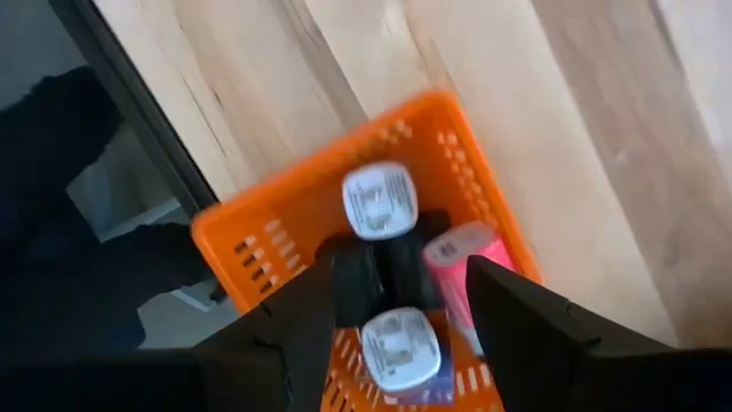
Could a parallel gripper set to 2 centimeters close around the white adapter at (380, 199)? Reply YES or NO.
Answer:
NO.
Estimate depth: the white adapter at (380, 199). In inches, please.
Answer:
6.1 inches.
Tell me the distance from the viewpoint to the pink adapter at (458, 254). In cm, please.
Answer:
14.5 centimeters.
